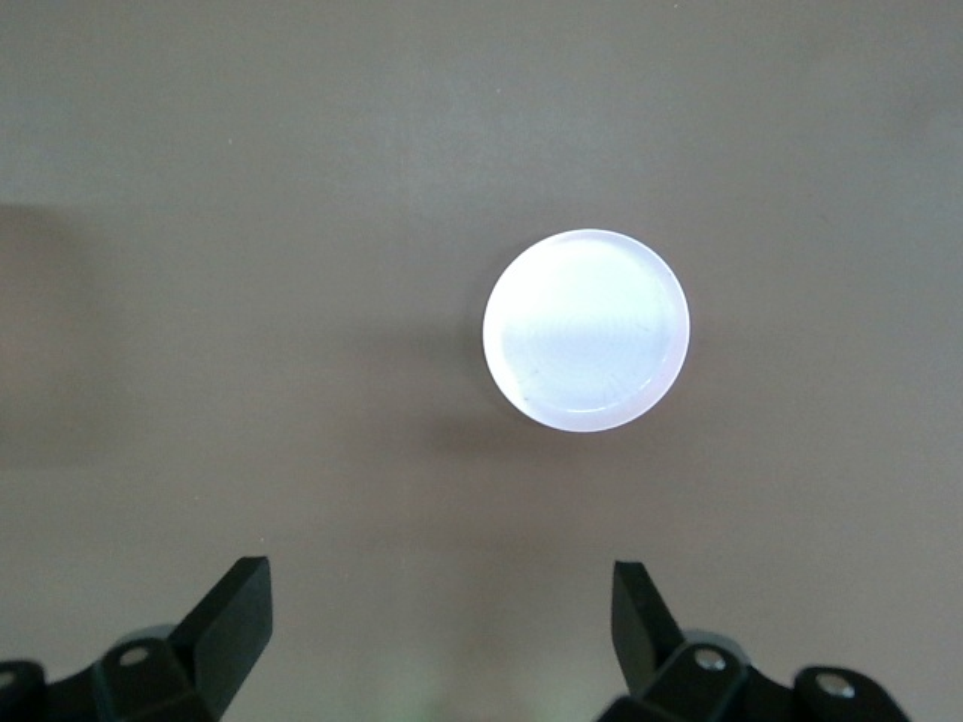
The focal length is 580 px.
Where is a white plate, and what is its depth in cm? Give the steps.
Location: (587, 315)
Edges: (483, 330), (688, 330)
Apparent size = 688 - 483 = 205 px
Physical size ~ 18.4 cm
Depth = focal length * physical size / apparent size = 580 * 18.4 / 205 = 52.1 cm
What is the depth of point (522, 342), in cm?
53.2
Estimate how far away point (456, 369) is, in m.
0.548
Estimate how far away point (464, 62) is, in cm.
49.2
